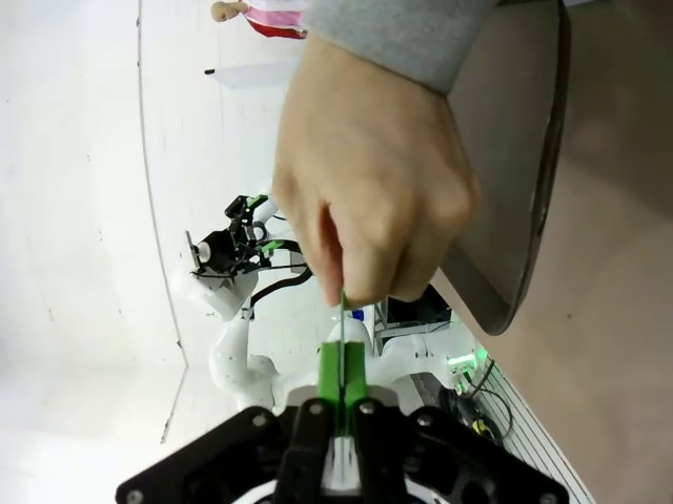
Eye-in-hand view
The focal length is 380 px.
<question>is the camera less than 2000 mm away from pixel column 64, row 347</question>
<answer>no</answer>
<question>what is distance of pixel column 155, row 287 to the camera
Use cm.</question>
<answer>325 cm</answer>
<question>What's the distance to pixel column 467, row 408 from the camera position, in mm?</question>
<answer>969 mm</answer>
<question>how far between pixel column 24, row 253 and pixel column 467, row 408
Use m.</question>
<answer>4.08 m</answer>
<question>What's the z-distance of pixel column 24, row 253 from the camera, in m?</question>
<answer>2.90 m</answer>
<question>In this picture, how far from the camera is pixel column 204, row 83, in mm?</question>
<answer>2648 mm</answer>
